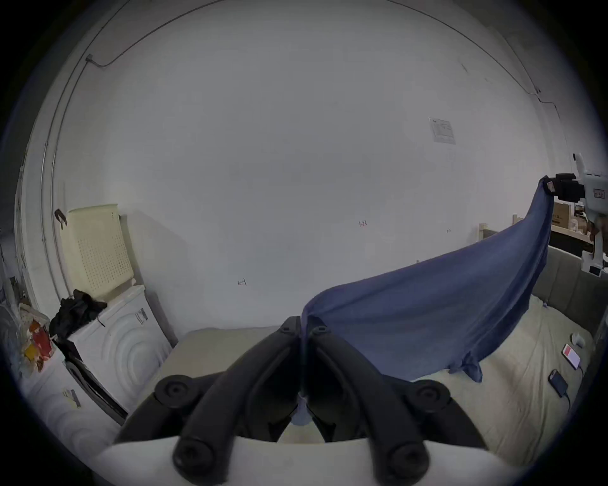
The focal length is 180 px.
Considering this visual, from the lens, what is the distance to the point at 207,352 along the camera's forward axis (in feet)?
2.289

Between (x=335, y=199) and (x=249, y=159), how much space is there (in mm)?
442

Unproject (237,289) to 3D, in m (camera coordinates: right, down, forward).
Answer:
(-0.351, 0.236, 0.880)

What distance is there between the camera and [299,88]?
674 mm

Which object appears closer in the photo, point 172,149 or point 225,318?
point 172,149

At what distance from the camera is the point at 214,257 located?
32.92 inches

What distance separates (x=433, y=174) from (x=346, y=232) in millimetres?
650

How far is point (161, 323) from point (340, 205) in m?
1.371

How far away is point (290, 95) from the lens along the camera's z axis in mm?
682

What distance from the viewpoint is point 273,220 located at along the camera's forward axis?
0.818 meters

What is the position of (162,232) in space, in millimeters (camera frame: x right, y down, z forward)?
(-780, -61, 787)

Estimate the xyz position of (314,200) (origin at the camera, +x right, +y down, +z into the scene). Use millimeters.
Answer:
(46, -198, 811)

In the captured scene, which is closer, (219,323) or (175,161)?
(175,161)

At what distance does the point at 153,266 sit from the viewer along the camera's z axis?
32.44 inches

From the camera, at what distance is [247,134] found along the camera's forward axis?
717mm

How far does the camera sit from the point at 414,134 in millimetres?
763

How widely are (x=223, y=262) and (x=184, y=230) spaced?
267mm

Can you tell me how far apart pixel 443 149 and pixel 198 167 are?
4.541 ft

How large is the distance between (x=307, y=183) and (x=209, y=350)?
0.950m

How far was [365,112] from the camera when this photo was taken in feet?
2.376
